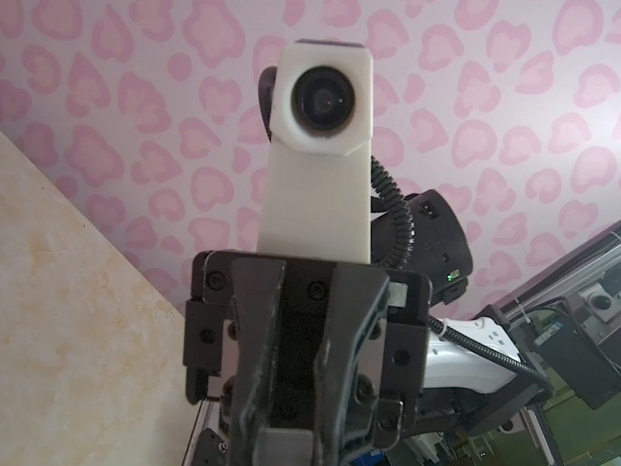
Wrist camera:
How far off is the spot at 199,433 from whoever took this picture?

532 millimeters.

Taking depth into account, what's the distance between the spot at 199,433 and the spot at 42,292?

261 millimeters.

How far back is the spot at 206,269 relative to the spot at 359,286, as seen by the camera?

23 millimeters.

